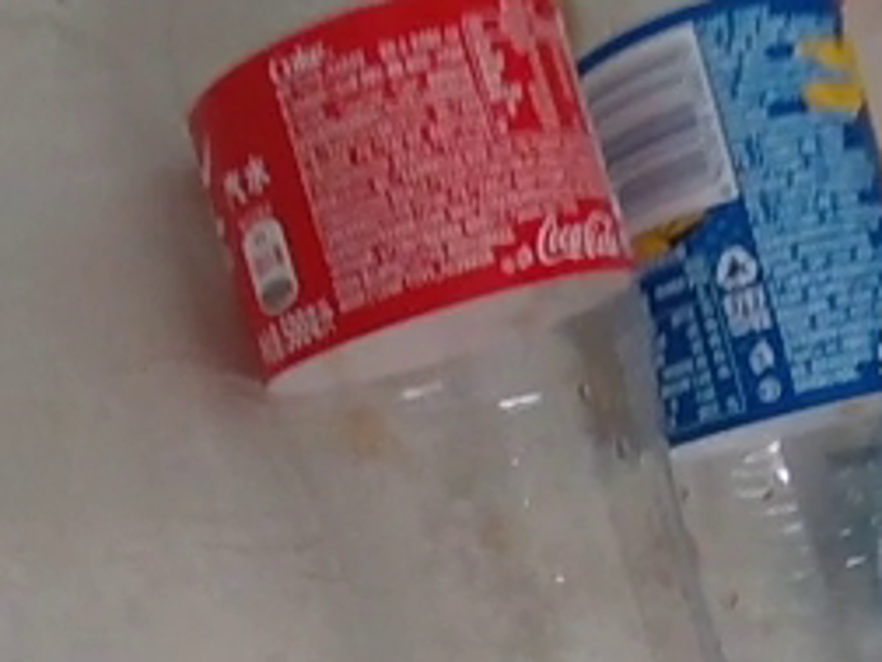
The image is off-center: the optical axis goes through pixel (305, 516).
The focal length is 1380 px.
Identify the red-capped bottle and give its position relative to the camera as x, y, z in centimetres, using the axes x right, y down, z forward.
(1.0, -6.3, 19.4)
